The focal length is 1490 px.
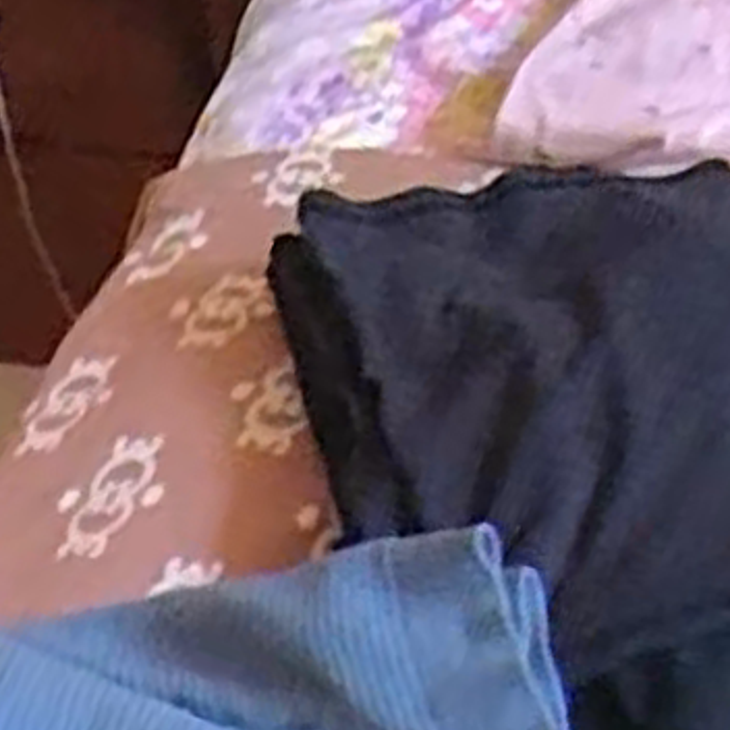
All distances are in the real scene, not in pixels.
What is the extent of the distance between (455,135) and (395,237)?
20.5 cm

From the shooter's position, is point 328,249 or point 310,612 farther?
point 328,249

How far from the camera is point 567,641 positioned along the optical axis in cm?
51.2

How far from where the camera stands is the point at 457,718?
19.26 inches

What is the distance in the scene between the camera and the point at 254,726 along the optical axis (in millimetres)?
513

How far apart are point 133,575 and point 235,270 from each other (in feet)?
0.738

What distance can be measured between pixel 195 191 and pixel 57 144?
0.599m

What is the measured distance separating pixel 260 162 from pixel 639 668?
0.477 metres

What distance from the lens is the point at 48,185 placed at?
145.8 cm

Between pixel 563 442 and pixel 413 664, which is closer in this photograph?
pixel 413 664

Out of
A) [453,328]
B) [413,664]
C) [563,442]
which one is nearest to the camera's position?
[413,664]

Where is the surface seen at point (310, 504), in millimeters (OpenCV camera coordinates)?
(-23, 60, 646)

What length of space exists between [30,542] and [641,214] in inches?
12.84

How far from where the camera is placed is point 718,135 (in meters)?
0.826

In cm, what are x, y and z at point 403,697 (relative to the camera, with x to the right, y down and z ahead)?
(1.3, 11.2, 49.6)

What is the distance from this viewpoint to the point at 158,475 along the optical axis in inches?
26.33

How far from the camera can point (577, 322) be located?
2.128ft

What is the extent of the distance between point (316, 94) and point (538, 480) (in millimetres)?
475

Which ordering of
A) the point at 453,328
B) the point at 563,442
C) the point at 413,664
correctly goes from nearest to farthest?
the point at 413,664 → the point at 563,442 → the point at 453,328

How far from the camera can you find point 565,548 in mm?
527

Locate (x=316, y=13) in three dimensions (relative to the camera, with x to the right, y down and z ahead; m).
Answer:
(-0.032, -0.240, 1.051)

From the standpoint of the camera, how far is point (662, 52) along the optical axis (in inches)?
36.89

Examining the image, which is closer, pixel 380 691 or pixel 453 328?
pixel 380 691
